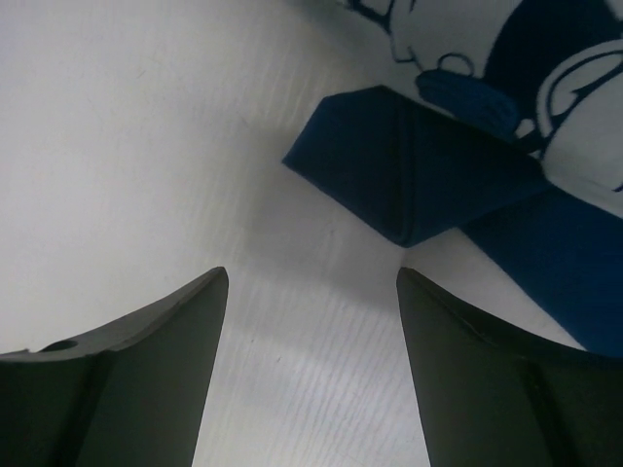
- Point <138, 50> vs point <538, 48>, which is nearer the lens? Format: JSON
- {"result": "point <538, 48>"}
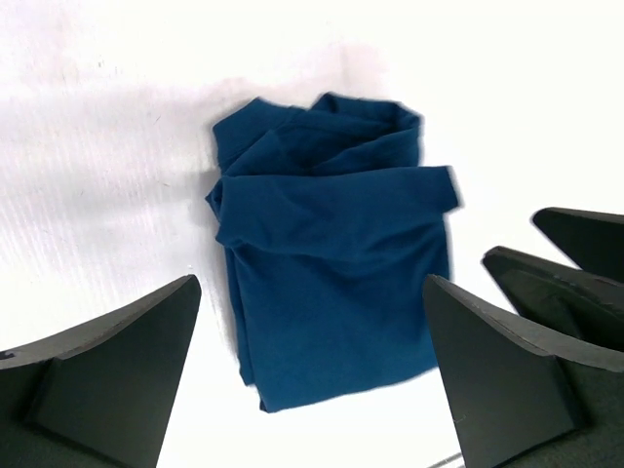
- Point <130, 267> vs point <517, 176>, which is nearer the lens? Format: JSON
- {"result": "point <130, 267>"}
